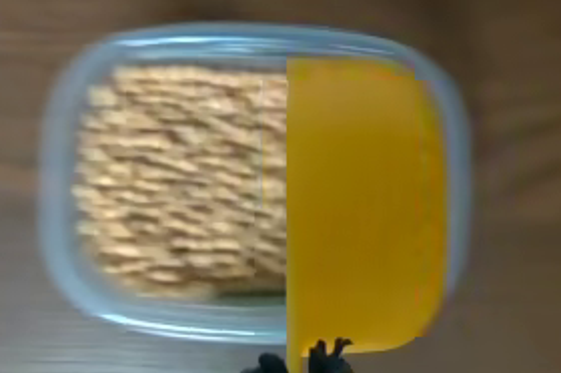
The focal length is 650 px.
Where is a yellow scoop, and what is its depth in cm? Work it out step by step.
Pixel: (369, 205)
Opposite edges: (368, 61), (368, 349)
Size in the image = 349 - 61 = 288 px
Actual size: about 5.7 cm
Depth = focal length * actual size / size in the image = 650 * 5.7 / 288 = 12.9 cm
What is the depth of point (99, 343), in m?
0.323
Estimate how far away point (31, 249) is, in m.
0.323
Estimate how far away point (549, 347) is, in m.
0.319
